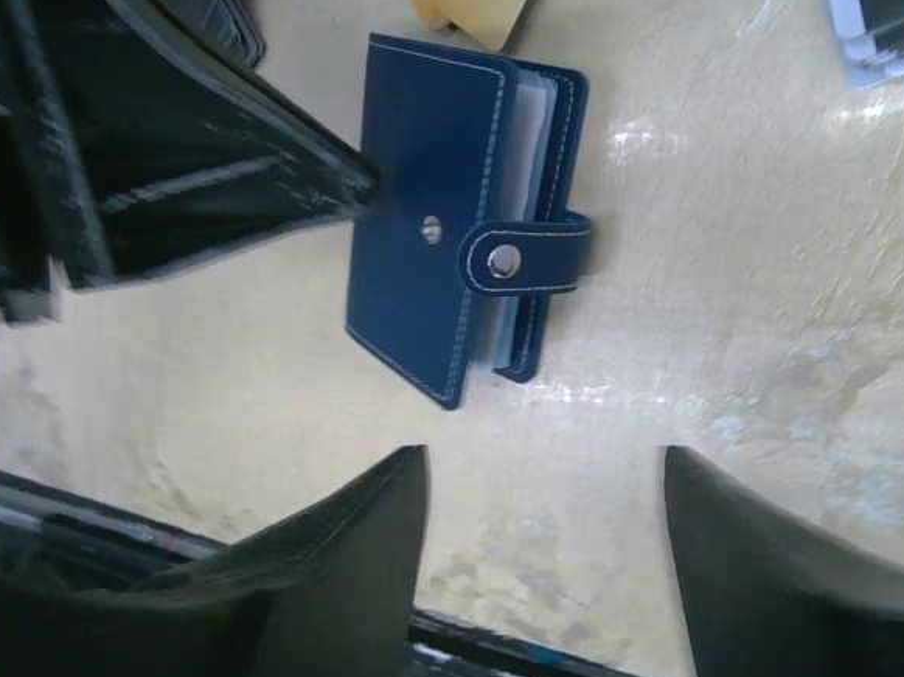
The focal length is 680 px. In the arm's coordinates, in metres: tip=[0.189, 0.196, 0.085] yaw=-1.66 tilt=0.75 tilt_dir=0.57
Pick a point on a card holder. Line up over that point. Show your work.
Card holder: at (446, 255)
Spot straight below the gripper: (667, 381)
Error right in the picture: about -0.055 m
Error up in the picture: about 0.040 m
Picture right, in the arm's axes = (cos(yaw), sin(yaw)) = (cos(-1.66), sin(-1.66)) = (-0.089, -0.996)
Picture up, in the arm's axes = (-sin(yaw), cos(yaw)) = (0.996, -0.089)
Move = error right * picture right + error up * picture up = -0.055 * (-0.089, -0.996) + 0.040 * (0.996, -0.089) = (0.045, 0.051) m
Goal = tip + move = (0.189, 0.196) + (0.045, 0.051) = (0.234, 0.247) m
Distance to move = sqrt(0.045^2 + 0.051^2) = 0.068 m
Lined up already (within 0.02 m)? 0.068 >= 0.02, so no
